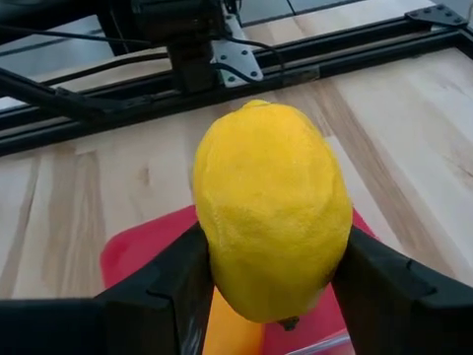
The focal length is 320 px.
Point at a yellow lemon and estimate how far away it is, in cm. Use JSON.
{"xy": [271, 208], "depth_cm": 7.8}
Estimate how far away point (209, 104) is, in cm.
42.4
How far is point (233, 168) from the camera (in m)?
0.084
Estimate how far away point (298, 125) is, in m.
0.087
